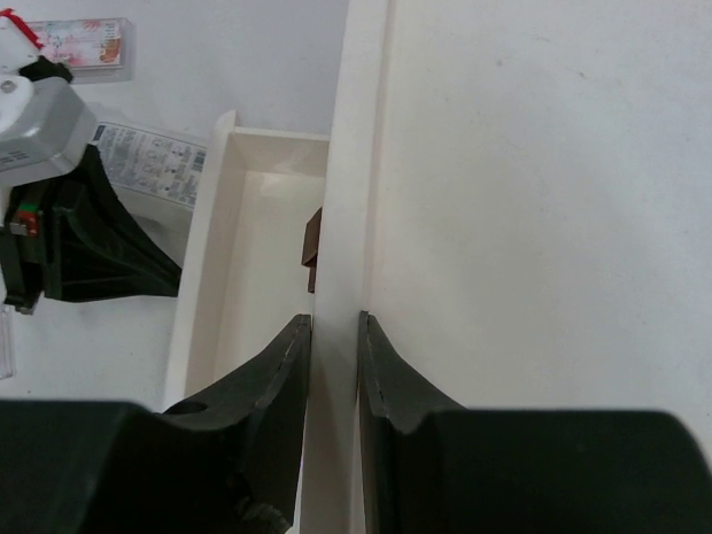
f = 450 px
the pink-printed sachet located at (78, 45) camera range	439 mm
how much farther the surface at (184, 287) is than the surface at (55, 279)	56 mm
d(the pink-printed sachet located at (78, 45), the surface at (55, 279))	289 mm
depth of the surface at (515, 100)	185 mm
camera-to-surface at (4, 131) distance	183 mm
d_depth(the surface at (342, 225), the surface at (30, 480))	120 mm
